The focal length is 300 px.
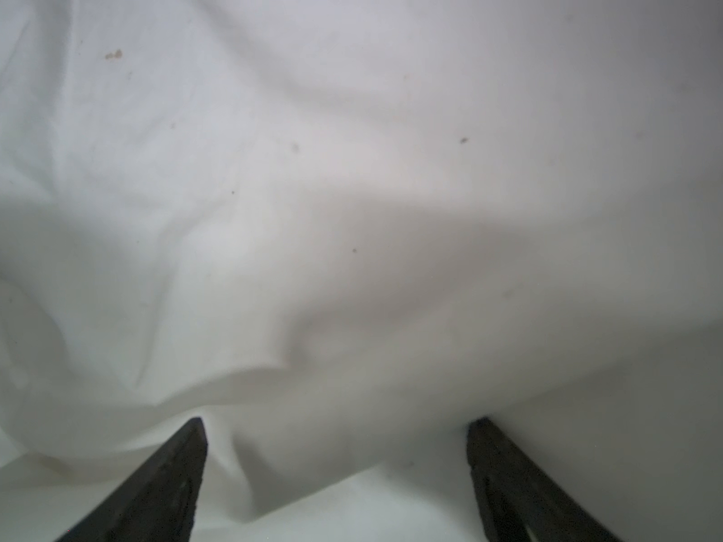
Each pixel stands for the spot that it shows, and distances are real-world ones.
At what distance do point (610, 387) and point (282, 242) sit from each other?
0.114 meters

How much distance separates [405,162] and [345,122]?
1.08 inches

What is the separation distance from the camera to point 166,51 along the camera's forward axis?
0.145 m

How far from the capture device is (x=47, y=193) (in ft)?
0.607

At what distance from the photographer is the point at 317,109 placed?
11.6 cm

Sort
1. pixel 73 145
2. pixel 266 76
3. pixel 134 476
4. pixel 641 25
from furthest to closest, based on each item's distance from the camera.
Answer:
pixel 73 145
pixel 266 76
pixel 641 25
pixel 134 476

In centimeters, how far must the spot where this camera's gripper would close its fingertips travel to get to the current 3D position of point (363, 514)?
4.4

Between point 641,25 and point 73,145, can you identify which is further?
point 73,145

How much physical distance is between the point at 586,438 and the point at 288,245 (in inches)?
4.41

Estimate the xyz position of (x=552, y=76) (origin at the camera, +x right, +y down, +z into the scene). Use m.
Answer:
(0.055, -0.053, 0.093)

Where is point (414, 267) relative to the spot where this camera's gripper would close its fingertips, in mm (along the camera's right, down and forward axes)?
(26, -51, 11)

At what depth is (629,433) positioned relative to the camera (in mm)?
90

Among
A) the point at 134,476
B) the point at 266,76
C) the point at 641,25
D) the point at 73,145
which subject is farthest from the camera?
the point at 73,145

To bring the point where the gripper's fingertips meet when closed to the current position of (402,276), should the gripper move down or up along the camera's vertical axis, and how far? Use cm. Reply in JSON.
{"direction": "up", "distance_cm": 4.8}

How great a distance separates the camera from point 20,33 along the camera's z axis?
0.193 m

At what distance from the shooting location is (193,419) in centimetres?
8.8

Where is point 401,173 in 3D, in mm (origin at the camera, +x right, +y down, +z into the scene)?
(13, -31, 106)

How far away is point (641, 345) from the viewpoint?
0.293ft

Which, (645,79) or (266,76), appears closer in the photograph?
(645,79)

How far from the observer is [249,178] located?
12.7cm

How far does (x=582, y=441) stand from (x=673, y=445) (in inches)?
0.76

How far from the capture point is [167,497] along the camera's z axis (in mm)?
72

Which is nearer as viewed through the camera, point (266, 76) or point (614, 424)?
point (614, 424)

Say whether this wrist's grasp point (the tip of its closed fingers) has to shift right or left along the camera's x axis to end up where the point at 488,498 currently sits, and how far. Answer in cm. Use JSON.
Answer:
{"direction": "right", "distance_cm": 4.4}

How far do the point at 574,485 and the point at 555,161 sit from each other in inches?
3.44

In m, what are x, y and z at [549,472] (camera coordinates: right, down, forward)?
(0.055, 0.056, 0.095)

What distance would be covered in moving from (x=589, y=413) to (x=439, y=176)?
0.078 metres
